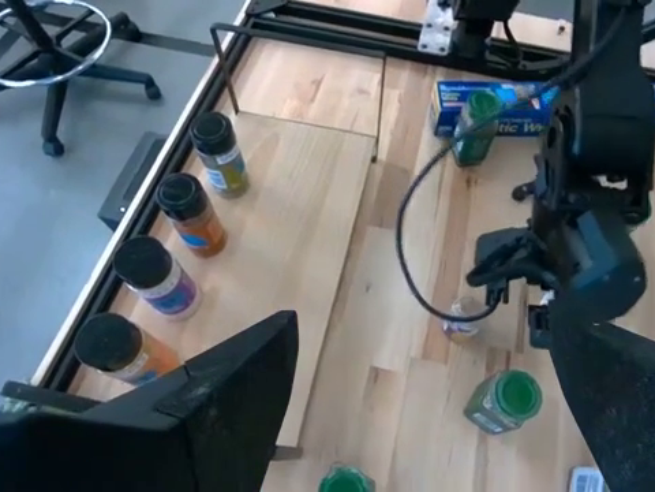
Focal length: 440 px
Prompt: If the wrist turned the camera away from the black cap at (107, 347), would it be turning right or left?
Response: right

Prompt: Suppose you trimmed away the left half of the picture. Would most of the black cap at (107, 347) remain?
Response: no

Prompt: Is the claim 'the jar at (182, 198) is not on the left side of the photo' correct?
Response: no

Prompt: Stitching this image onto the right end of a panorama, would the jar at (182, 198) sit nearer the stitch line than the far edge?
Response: yes

